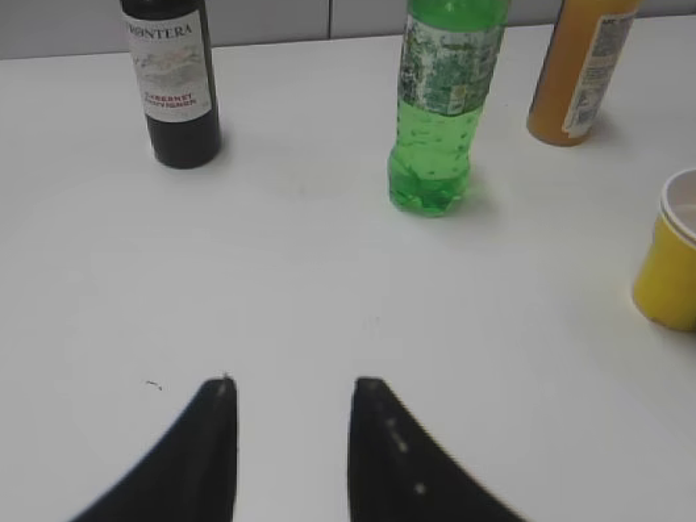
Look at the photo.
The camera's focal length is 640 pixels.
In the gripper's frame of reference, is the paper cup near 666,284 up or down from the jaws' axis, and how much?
Down by 8.7 centimetres.
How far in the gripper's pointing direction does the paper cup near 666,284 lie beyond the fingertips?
27.7 centimetres.
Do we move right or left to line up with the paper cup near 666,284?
Right.
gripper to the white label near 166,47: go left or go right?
Left.
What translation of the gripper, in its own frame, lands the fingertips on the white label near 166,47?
Left by 8.8 centimetres, up by 5.0 centimetres, forward by 39.7 centimetres.
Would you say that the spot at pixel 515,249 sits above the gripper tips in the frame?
Yes.
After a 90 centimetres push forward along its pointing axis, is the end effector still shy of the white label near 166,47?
No.
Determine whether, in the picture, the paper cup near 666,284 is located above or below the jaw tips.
Above.
